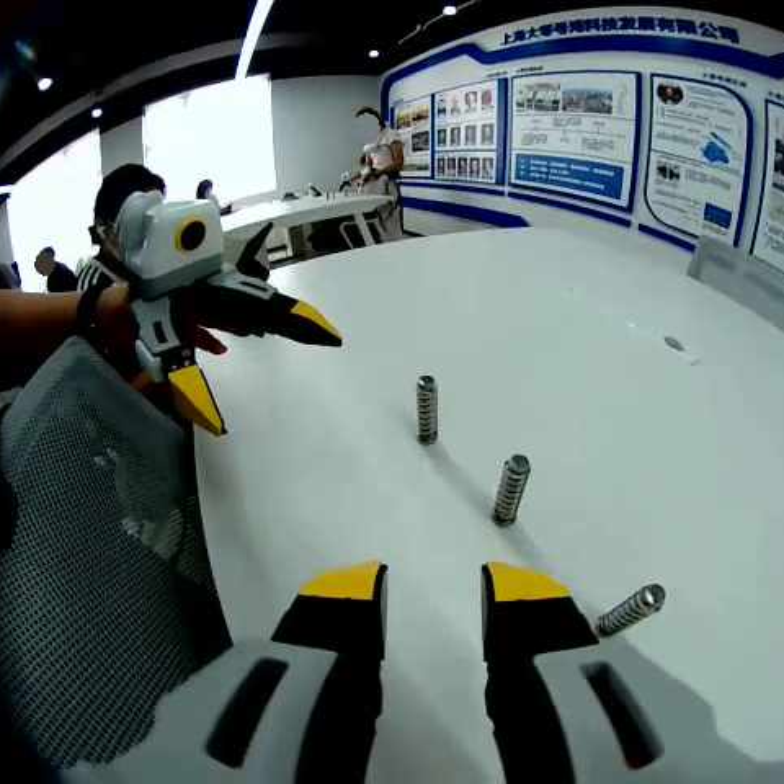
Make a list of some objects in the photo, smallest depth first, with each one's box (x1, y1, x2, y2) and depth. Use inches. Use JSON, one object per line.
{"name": "metal spring", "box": [595, 583, 666, 639], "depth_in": 4.6}
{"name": "metal spring", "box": [492, 454, 531, 528], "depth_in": 7.2}
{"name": "metal spring", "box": [416, 376, 438, 444], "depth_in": 9.5}
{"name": "white table", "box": [222, 194, 389, 245], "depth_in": 66.0}

